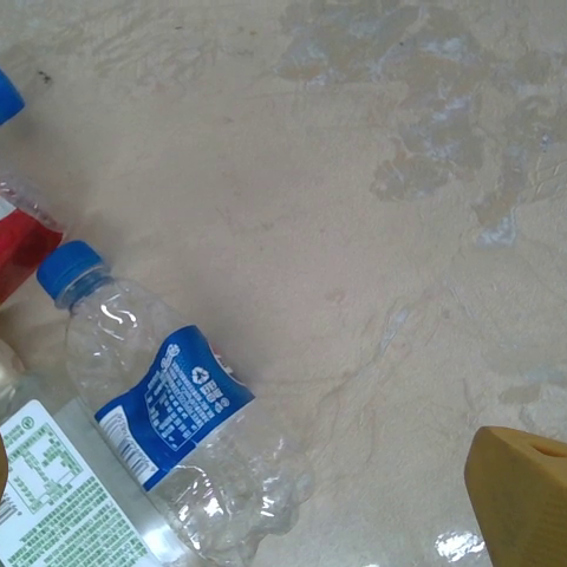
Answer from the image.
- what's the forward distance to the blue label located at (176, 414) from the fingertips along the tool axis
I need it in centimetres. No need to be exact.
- Around 7 centimetres
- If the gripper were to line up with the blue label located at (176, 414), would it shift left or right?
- Left
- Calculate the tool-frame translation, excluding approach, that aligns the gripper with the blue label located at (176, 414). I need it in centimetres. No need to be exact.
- 2 centimetres left, 6 centimetres down
